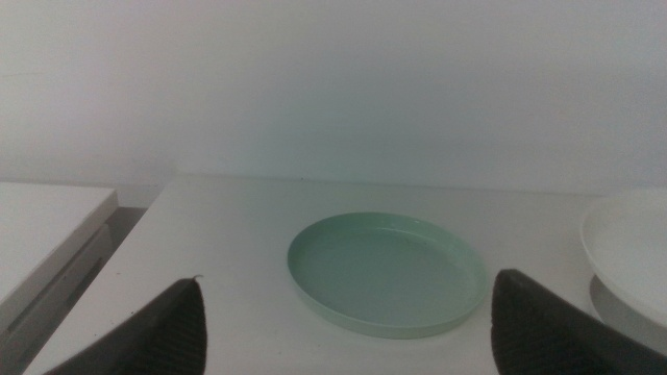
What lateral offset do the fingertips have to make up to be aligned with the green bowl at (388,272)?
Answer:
5.1 centimeters right.
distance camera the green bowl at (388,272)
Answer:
Around 46.8 centimeters.
